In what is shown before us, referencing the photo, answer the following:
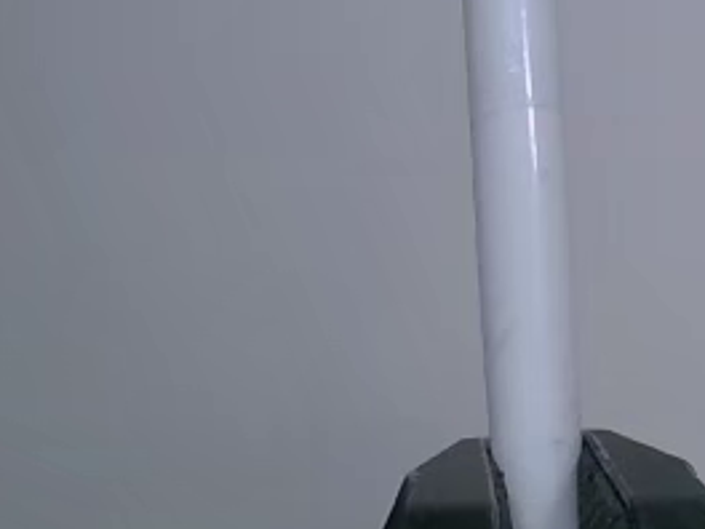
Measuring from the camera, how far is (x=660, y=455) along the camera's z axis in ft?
0.271

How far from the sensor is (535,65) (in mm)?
97

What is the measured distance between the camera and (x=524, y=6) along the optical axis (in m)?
0.098

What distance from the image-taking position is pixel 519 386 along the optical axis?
9.1 centimetres

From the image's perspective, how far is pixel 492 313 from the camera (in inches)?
3.71

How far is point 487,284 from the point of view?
0.096 meters

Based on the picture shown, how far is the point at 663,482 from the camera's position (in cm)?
7.7

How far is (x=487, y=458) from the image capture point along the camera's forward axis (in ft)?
0.299

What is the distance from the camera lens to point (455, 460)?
0.090 metres
